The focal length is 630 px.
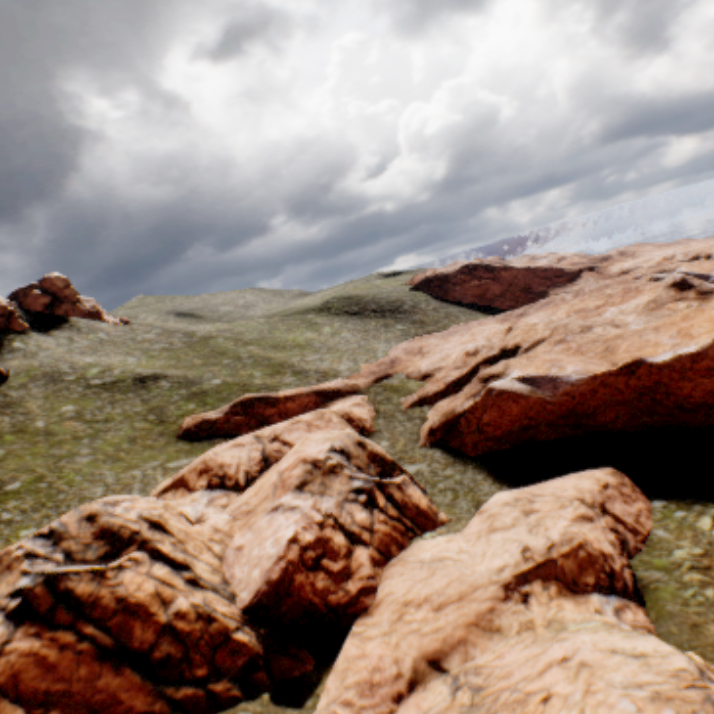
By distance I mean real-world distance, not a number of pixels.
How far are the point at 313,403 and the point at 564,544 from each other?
30720 mm

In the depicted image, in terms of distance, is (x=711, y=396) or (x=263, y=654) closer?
(x=263, y=654)

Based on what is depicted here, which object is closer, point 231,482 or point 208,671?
point 208,671

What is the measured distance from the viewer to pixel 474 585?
33.3 meters

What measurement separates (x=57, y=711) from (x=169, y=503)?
1297cm

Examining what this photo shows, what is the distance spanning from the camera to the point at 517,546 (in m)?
34.7

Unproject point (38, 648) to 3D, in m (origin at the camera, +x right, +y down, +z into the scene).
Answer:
(-13.44, 12.02, 28.48)

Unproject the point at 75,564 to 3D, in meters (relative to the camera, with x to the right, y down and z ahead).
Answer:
(-13.90, 9.97, 32.71)

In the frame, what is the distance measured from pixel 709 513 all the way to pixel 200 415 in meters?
41.4

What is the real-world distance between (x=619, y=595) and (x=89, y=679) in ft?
81.2

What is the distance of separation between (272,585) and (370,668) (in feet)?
19.9

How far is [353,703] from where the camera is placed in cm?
2909

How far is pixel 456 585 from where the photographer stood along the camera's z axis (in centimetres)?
3343

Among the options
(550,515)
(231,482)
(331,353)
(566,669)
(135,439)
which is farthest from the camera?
(331,353)

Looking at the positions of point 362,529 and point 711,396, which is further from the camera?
point 711,396

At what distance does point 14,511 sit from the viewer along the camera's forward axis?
4581cm

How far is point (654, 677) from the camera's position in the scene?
22.2m

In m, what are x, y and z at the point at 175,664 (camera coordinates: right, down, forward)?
(-8.11, 13.38, 30.20)

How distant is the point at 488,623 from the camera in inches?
1240

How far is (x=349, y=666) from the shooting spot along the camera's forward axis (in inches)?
1209

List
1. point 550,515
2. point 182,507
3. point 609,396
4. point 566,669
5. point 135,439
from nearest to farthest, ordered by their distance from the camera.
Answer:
1. point 566,669
2. point 550,515
3. point 182,507
4. point 609,396
5. point 135,439

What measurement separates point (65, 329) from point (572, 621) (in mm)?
70128

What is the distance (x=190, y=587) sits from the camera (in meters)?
33.4
